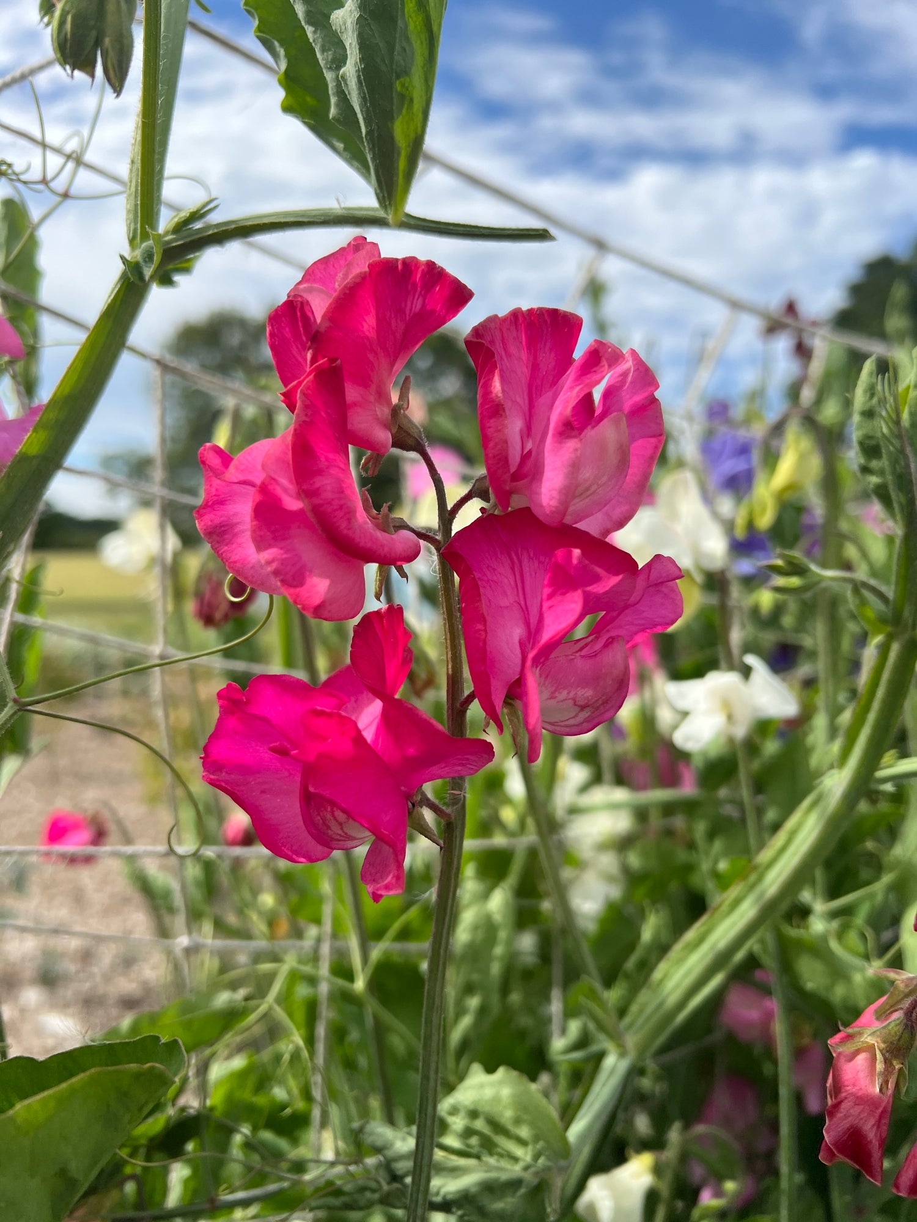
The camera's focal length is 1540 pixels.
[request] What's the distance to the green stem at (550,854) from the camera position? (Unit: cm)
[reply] approximately 36.5 cm
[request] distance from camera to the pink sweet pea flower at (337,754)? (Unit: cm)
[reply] approximately 24.7 cm
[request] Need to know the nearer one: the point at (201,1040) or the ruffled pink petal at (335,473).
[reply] the ruffled pink petal at (335,473)
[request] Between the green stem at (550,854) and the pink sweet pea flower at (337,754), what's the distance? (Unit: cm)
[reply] approximately 12.9 cm
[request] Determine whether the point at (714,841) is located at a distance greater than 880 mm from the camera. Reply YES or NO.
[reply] NO
